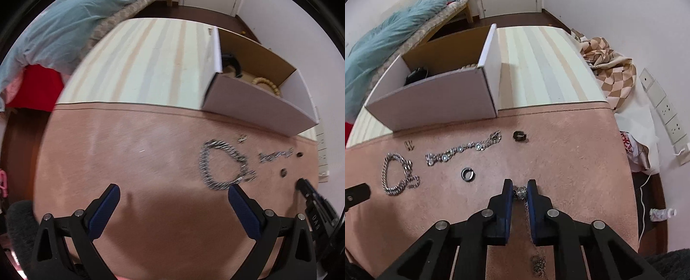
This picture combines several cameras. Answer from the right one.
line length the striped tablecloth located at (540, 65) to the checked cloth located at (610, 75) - 52.0 cm
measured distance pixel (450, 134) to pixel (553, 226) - 14.8 cm
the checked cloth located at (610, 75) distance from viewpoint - 53.0 cm
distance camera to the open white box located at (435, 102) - 13.7 cm
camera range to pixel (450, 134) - 16.5 cm
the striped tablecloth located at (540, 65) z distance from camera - 21.4 cm
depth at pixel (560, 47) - 24.4 cm
